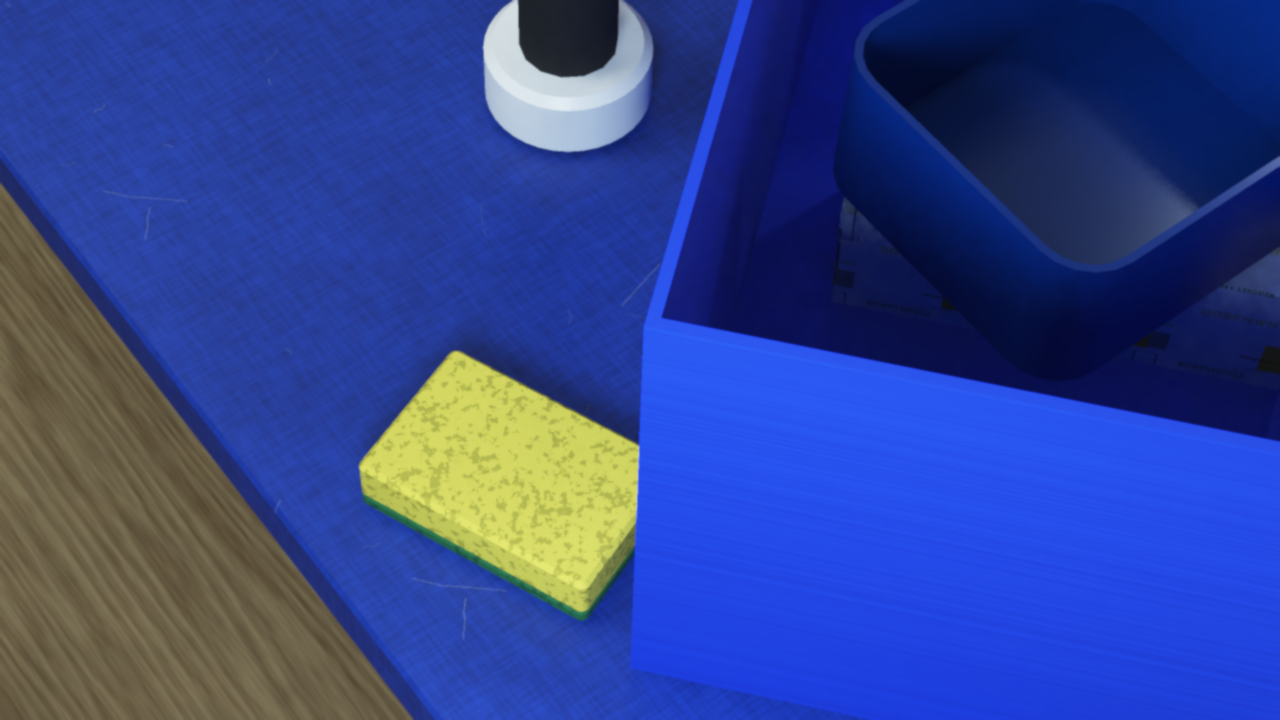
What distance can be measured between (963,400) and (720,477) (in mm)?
103

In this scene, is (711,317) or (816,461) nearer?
(816,461)

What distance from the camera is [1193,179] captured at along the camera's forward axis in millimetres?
1054

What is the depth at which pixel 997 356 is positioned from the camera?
1103mm

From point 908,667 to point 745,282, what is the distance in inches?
8.69

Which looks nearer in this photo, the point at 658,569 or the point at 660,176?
the point at 658,569

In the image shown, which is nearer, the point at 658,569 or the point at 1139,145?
the point at 658,569

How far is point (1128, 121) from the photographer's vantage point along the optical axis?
3.508 ft

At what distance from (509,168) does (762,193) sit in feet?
0.383

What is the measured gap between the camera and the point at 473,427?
1.047m

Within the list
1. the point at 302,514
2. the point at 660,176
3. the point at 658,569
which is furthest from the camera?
the point at 660,176

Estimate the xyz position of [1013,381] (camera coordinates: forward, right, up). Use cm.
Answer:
(109.6, 15.6, -0.9)

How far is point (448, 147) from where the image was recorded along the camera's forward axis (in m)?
1.168

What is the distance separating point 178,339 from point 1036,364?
1.182ft

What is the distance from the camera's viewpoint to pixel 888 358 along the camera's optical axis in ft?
3.613

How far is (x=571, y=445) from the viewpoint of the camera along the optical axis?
1.043 metres

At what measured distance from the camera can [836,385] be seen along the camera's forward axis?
0.839 meters

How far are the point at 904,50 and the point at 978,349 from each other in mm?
144

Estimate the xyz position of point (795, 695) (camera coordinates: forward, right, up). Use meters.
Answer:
(1.003, 0.059, -0.128)

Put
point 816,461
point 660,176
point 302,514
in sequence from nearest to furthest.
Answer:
point 816,461
point 302,514
point 660,176

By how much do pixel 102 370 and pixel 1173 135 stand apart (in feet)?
4.451

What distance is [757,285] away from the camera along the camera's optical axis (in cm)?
112.2

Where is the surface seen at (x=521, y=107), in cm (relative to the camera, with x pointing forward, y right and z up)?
(114.8, -5.2, 11.0)
